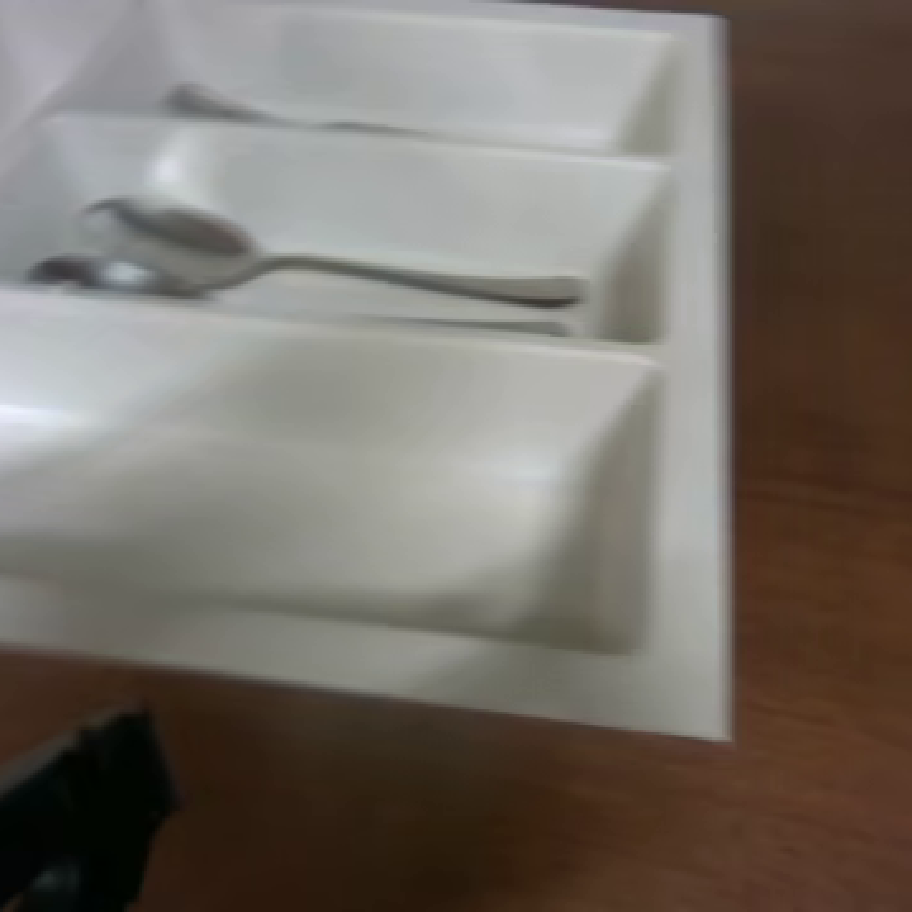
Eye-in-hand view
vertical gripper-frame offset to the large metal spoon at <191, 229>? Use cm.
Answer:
up 1.7 centimeters
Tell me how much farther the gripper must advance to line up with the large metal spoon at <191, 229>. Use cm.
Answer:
approx. 26.0 centimeters
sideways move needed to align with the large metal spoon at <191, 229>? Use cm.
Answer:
left 14.1 centimeters
